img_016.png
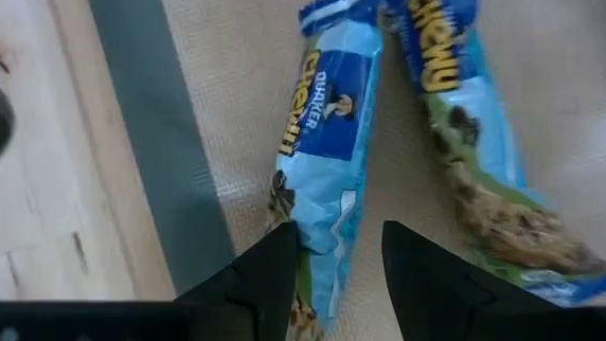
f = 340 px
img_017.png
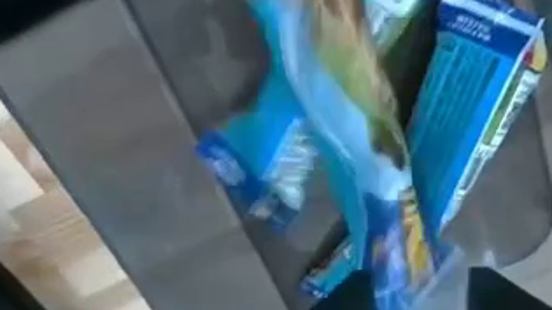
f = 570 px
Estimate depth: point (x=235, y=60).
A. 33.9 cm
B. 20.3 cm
B
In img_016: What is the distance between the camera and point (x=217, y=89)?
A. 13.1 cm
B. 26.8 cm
A
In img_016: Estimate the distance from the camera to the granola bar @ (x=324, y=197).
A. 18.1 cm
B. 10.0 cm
B
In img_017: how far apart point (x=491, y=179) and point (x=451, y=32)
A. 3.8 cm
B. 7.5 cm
B
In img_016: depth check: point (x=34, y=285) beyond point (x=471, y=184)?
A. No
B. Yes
B
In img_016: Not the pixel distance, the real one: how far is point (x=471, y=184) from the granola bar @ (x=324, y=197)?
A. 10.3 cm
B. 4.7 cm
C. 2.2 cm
B
